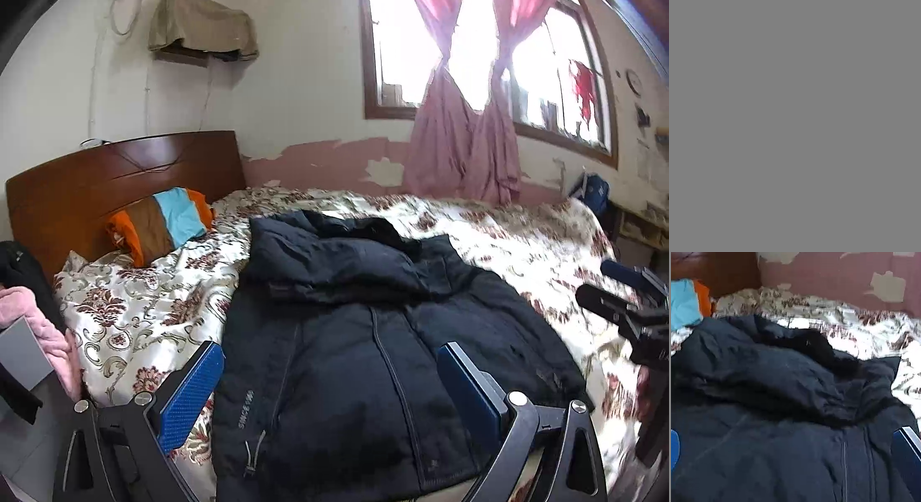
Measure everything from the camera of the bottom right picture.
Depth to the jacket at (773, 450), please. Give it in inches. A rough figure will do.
Its depth is about 12 inches.

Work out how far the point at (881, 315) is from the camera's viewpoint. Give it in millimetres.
Roughly 1046 millimetres.

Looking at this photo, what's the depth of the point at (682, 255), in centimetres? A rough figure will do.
Looks like 121 centimetres.

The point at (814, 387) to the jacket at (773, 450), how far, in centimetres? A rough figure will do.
It comes to 18 centimetres.

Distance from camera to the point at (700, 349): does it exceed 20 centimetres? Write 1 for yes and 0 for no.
1

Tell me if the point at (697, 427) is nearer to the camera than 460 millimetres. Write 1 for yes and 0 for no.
1

